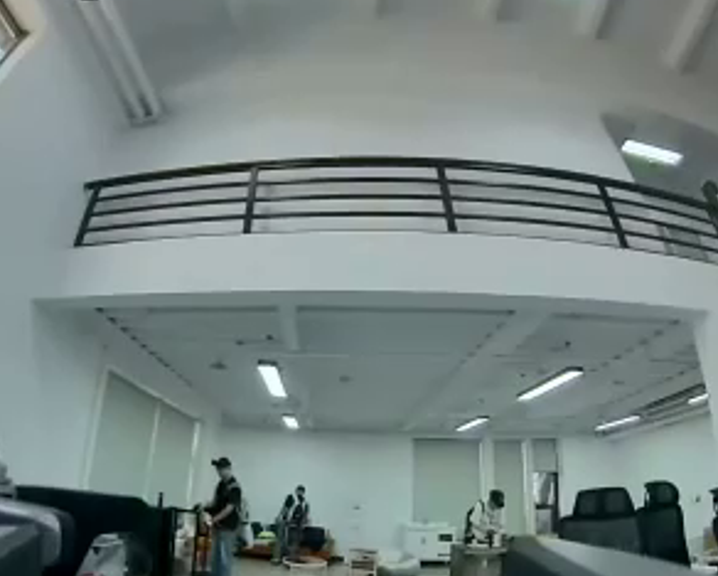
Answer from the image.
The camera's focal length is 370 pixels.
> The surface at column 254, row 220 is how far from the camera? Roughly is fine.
It's roughly 2.9 meters from the lens.
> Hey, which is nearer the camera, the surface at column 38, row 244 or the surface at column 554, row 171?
The surface at column 38, row 244 is the nearer one.
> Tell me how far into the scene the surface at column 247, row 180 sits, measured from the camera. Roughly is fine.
I'd estimate 3.1 meters.
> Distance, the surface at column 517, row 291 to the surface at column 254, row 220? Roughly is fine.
Estimated: 2.0 meters.
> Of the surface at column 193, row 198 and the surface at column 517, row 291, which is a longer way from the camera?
The farther one is the surface at column 193, row 198.
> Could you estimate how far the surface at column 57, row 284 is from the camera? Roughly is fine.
2.3 meters, roughly.
